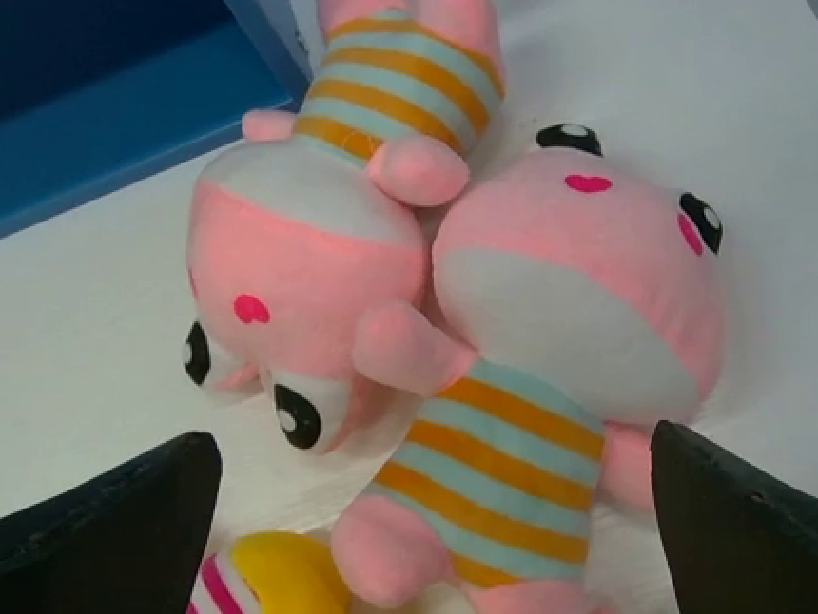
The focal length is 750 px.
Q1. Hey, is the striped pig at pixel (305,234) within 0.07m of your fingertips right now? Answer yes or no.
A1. No.

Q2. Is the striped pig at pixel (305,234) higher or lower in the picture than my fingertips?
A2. Higher.

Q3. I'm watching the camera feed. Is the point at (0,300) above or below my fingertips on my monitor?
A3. Above.

